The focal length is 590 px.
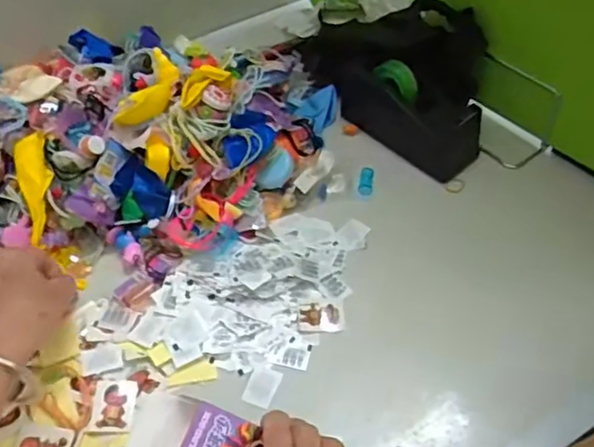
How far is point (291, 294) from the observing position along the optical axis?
0.517m

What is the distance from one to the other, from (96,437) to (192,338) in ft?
0.337

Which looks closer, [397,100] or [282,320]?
[282,320]

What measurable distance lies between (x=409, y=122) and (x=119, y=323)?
34.0cm

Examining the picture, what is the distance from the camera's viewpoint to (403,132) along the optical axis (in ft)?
1.996

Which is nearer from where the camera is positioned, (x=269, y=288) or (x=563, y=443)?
(x=563, y=443)

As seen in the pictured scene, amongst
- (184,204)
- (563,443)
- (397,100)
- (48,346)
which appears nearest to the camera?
(563,443)

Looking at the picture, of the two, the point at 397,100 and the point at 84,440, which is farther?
the point at 397,100

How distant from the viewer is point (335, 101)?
2.173 ft

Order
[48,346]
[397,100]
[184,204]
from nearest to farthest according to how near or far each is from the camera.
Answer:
[48,346]
[184,204]
[397,100]

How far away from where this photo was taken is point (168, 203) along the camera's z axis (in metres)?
0.541

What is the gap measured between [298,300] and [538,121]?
0.309 m

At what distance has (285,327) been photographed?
50.5cm

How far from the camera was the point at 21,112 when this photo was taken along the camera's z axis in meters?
0.571

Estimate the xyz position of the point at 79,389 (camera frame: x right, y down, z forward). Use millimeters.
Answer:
(-173, 132, 471)

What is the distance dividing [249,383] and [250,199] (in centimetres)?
17.2

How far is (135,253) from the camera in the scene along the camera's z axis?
54.7cm

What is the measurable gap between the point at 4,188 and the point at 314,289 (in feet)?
0.971

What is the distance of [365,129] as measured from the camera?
2.108ft

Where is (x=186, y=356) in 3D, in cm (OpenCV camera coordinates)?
(-9.0, 10.9, 48.6)

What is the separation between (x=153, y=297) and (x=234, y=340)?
3.28 inches

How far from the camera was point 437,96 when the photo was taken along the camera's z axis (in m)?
0.592

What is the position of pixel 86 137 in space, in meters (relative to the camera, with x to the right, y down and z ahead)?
(-0.191, -0.078, 0.537)
